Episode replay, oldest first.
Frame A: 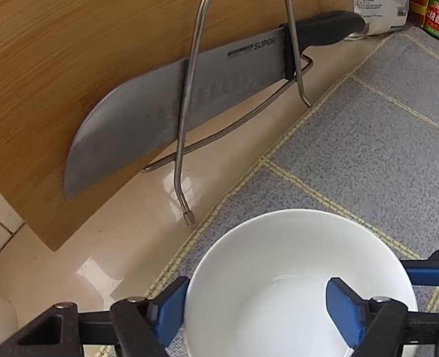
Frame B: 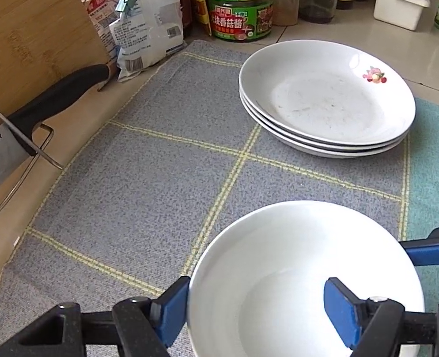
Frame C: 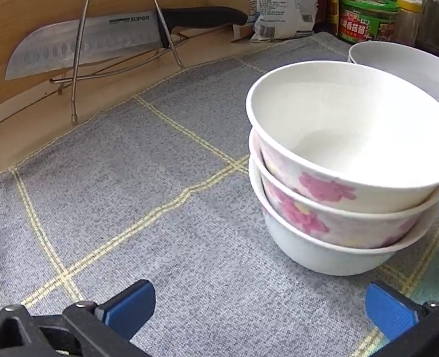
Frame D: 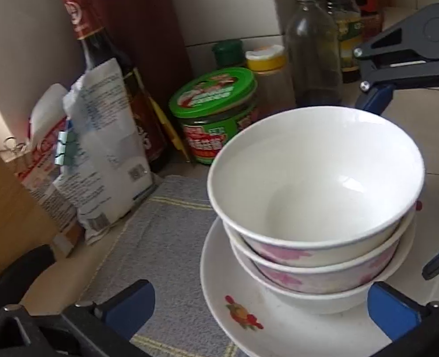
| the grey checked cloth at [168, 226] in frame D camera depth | 321 millimeters |
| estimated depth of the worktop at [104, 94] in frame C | 359 millimeters |
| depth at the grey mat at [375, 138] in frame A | 257 millimeters |
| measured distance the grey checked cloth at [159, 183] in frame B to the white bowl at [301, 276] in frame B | 171 millimeters |
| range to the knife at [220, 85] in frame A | 196 millimeters |
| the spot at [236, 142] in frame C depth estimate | 283 millimeters |
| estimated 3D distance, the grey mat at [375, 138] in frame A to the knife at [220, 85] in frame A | 146 millimeters |
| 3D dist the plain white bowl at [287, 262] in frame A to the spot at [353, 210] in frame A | 88 millimeters |
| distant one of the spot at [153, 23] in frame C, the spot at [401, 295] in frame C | the spot at [153, 23] in frame C |
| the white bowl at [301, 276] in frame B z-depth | 158 millimeters |
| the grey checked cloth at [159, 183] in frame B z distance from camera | 294 millimeters |
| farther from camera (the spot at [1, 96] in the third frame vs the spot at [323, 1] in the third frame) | the spot at [323, 1] in the third frame |
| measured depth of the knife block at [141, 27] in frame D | 365 millimeters |
